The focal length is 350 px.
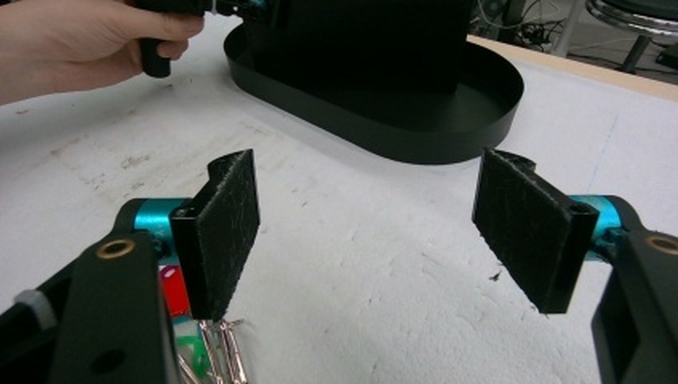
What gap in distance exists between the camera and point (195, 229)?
2.84 inches

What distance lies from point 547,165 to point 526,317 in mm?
125

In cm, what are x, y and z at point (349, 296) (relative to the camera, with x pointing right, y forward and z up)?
(0.6, 18.8, -5.7)

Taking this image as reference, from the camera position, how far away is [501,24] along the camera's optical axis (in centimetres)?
147.5

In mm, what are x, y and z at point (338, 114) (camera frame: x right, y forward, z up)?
(0, 266, 59)

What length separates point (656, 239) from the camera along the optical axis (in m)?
0.068

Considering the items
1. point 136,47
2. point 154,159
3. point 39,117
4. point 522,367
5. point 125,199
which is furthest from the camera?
point 39,117

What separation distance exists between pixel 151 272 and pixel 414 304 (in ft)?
0.487

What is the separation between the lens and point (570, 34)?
146.2cm

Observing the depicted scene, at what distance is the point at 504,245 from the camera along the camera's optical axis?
0.307 feet

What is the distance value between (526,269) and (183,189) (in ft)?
0.753

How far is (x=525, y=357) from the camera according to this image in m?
0.163

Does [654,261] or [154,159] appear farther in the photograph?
[154,159]

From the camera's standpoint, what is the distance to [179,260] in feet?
0.245

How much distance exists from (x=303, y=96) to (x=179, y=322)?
0.186 metres

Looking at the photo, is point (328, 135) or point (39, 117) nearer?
point (328, 135)

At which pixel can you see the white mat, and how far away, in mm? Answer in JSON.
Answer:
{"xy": [371, 229], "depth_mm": 218}

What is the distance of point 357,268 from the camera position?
20.0 cm
